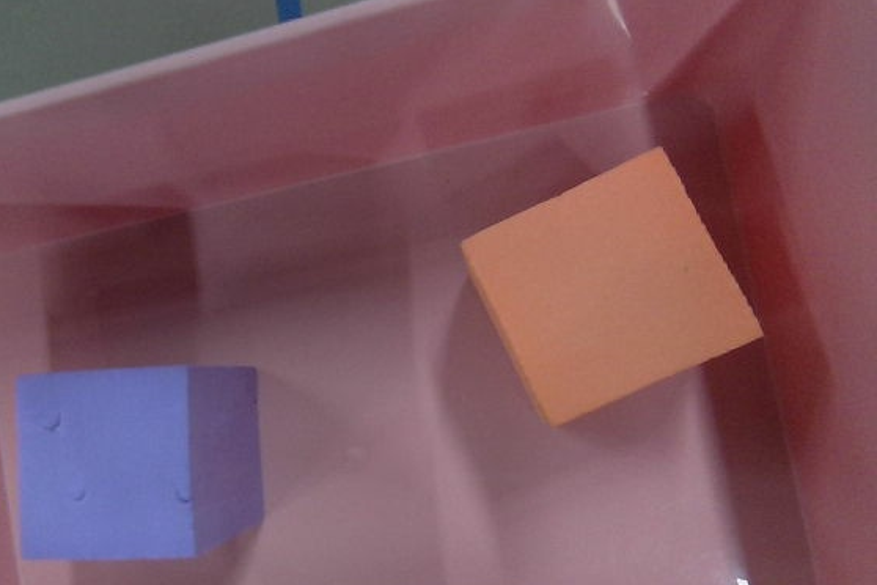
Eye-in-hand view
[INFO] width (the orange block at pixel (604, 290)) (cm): 6.3
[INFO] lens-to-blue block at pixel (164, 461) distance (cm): 22.7
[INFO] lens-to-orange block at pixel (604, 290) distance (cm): 20.6
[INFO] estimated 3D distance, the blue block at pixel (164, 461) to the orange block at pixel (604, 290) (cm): 14.3
